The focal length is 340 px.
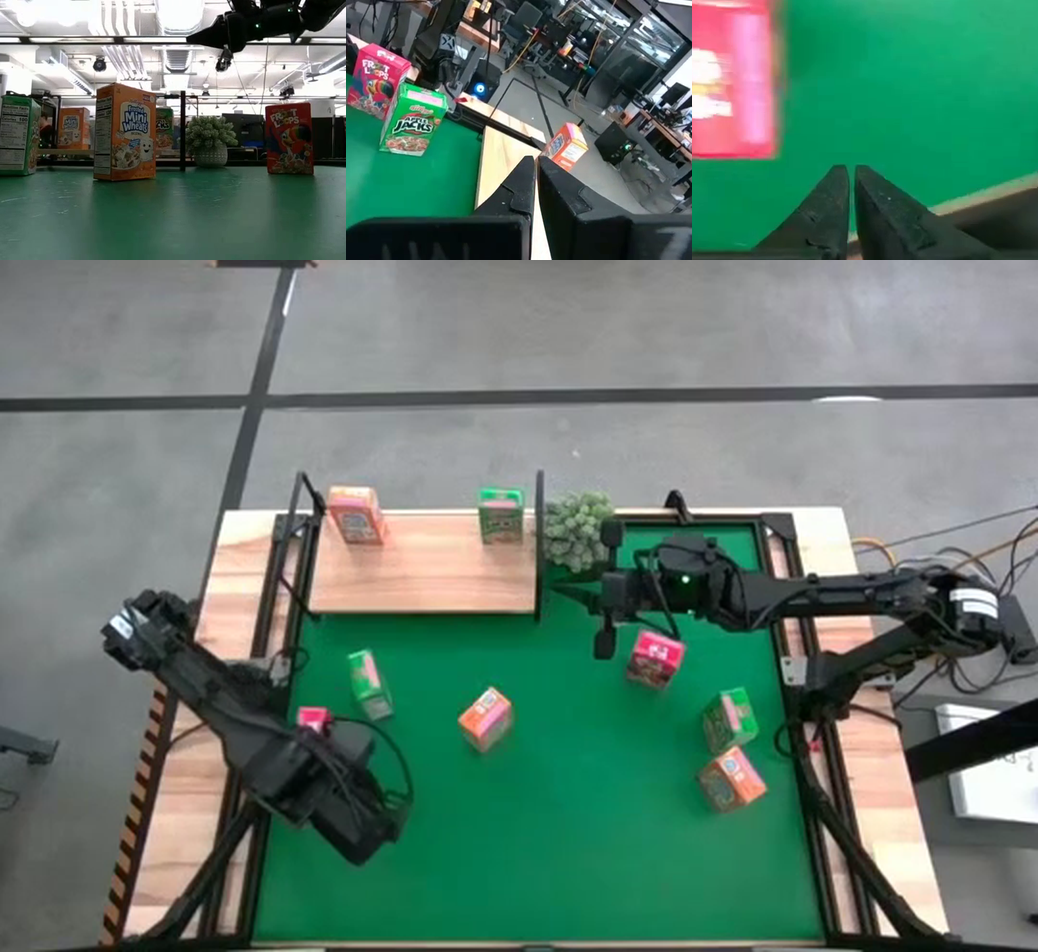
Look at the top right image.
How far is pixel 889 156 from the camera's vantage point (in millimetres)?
313

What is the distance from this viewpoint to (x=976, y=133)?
320mm

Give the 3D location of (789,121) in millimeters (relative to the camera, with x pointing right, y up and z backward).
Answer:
(-63, 7, -280)

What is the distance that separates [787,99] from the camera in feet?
0.89

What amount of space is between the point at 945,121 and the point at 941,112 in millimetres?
10

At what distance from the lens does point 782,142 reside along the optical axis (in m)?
0.29

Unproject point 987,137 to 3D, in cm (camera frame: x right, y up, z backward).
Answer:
(10.9, -0.6, -32.4)

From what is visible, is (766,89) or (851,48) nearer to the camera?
(766,89)

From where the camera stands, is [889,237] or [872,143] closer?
[889,237]

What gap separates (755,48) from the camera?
0.13 meters

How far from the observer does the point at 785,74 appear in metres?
0.26

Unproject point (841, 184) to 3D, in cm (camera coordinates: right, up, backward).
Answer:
(-0.6, -1.4, -9.0)

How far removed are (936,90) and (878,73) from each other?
53 millimetres

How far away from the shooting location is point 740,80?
0.14m

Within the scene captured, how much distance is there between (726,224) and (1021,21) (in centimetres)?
30.9

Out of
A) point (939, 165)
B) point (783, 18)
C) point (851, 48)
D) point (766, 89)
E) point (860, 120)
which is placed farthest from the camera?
point (939, 165)

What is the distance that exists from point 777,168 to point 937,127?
0.14 meters

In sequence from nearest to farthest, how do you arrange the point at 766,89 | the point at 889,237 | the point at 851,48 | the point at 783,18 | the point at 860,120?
1. the point at 889,237
2. the point at 766,89
3. the point at 783,18
4. the point at 851,48
5. the point at 860,120

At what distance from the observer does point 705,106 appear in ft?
0.46

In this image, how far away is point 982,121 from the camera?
0.32m

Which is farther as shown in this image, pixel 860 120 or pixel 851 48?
pixel 860 120

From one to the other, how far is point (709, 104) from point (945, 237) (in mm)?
113

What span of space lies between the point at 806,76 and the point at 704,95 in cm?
13.6
